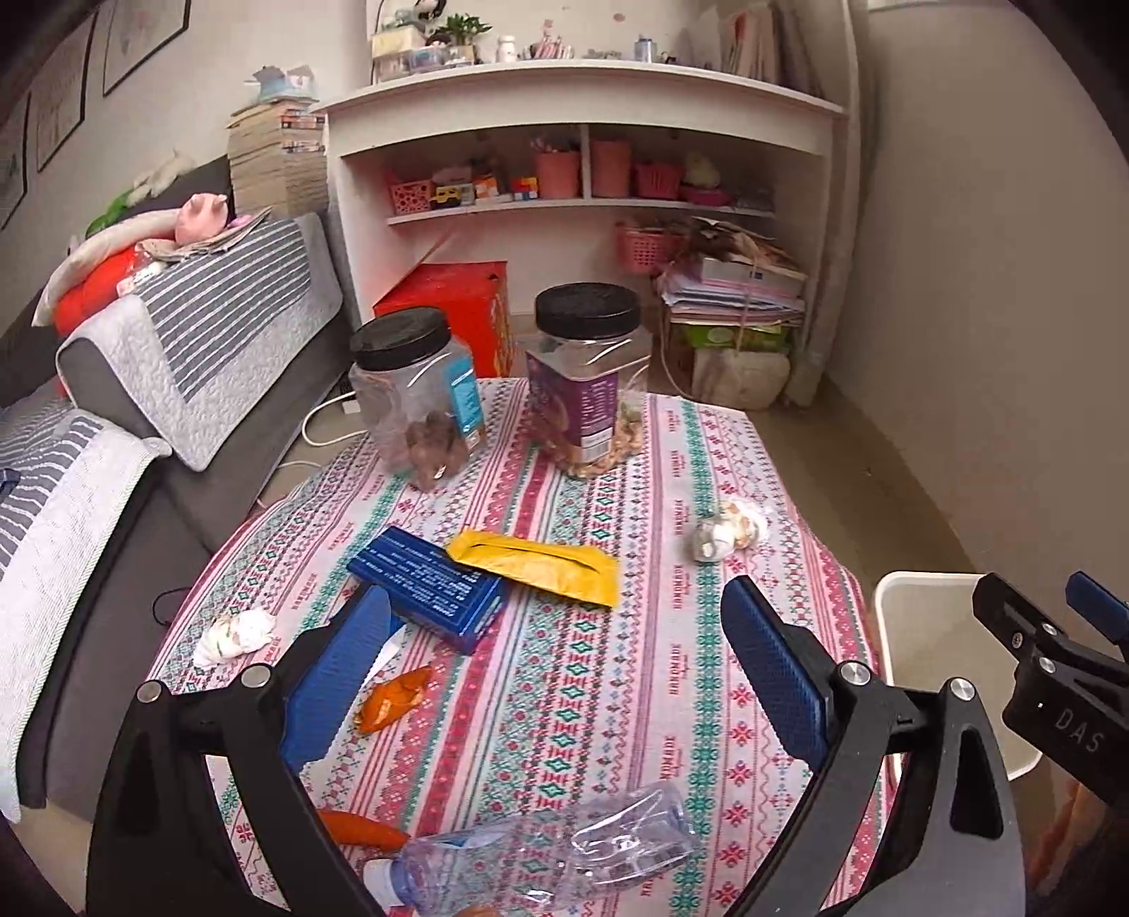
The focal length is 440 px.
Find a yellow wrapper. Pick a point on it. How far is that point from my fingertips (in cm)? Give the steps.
Where the fingertips would meet: at (554, 579), depth ≈ 13.1 cm
Yellow wrapper: at (542, 563), depth ≈ 31.0 cm
Forward = object depth − fingertip depth = 31.0 − 13.1 = 17.9 cm
Right of the fingertips ≈ -1.0 cm
Down from the fingertips ≈ 3.6 cm
Distance = √(forward² + right² + down²) = √(17.9² + (-1.0)² + 3.6²) = 18.3 cm
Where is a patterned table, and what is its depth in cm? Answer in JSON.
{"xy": [634, 704], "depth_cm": 25.3}
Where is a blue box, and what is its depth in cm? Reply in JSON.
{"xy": [430, 586], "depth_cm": 28.6}
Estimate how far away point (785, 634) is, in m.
0.079
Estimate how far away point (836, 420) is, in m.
0.883
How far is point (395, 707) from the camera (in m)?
0.241
